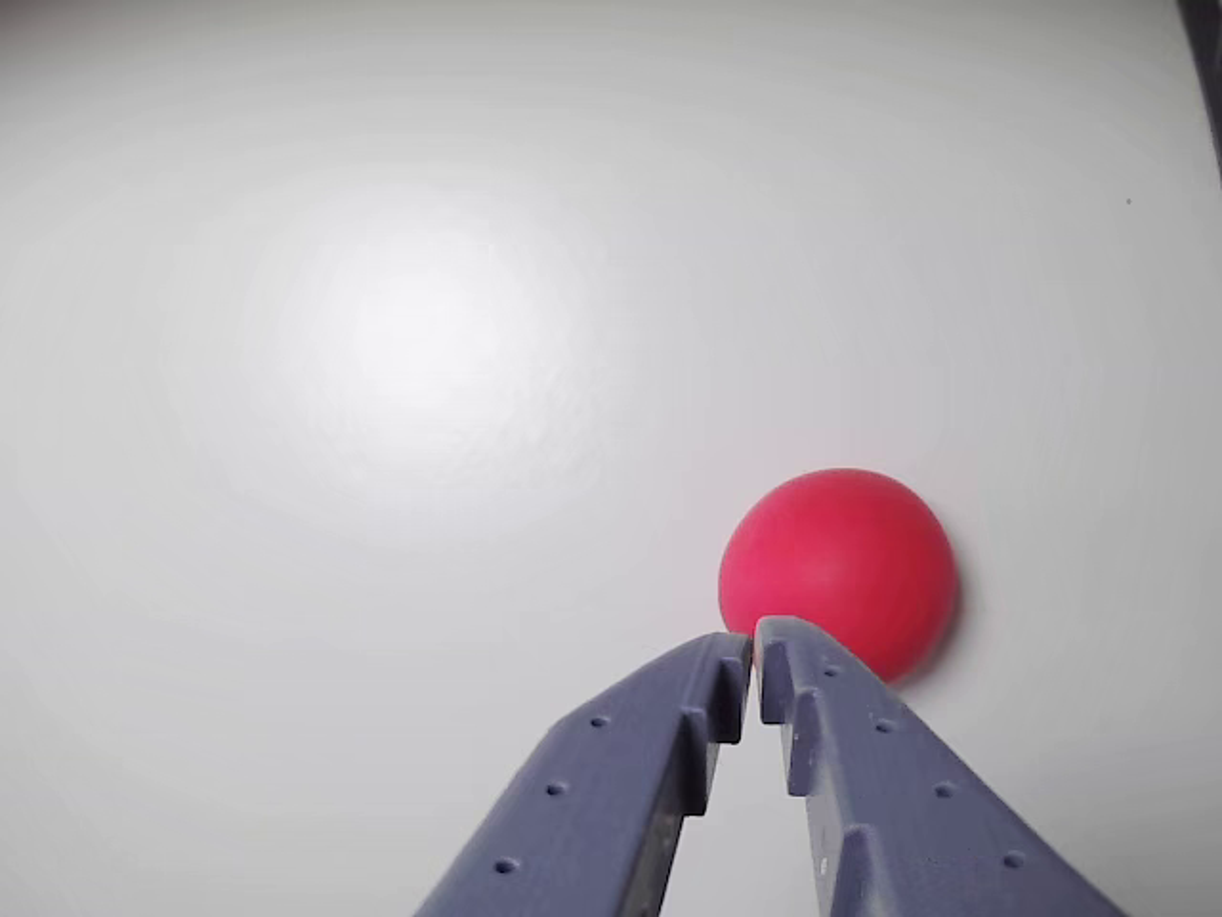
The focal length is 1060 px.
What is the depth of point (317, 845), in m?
0.289
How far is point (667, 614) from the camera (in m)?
0.300
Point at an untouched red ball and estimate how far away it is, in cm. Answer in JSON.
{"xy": [842, 549], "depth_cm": 25.2}
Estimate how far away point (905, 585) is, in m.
0.252
